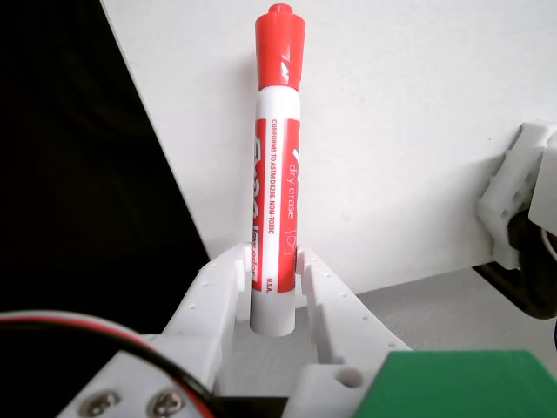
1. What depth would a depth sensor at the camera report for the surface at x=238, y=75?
167 millimeters
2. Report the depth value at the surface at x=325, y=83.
177 millimeters
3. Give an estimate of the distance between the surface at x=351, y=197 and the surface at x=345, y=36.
98 millimeters
